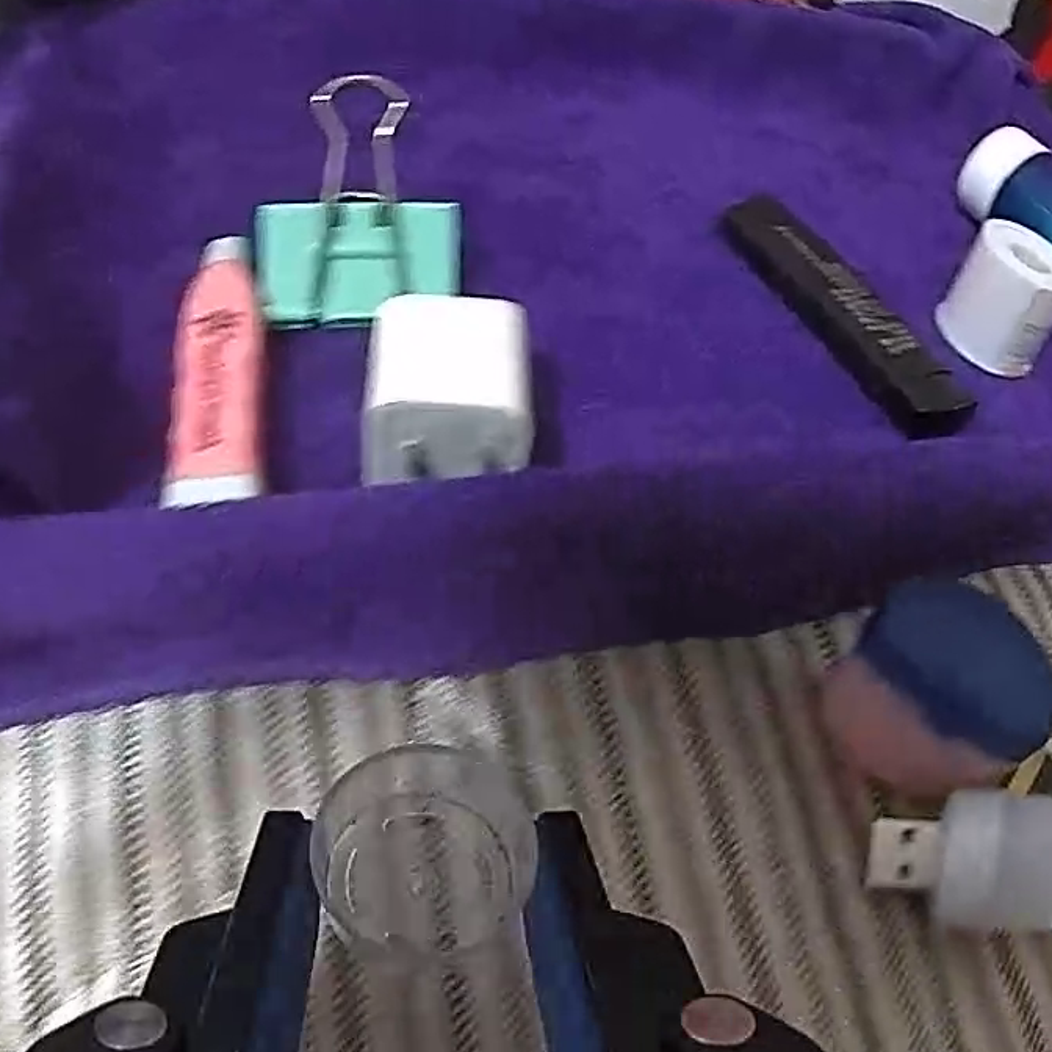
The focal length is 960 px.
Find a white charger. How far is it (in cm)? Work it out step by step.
Location: (445, 389)
Edge pixels: (365, 391), (531, 386)
Size in pixels = sqrt((531 - 365)**2 + (391 - 386)**2) = 166 px
Actual size ~ 2.8 cm
Depth = focal length * actual size / size in pixels = 960 * 2.8 / 166 = 16.2 cm
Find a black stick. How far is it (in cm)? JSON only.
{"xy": [844, 310], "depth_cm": 20.3}
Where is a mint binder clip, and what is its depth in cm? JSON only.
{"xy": [359, 259], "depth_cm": 19.5}
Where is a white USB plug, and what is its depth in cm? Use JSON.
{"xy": [997, 858], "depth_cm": 12.4}
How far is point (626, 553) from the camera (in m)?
0.143
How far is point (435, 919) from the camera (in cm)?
12.4
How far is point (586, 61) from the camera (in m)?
0.265
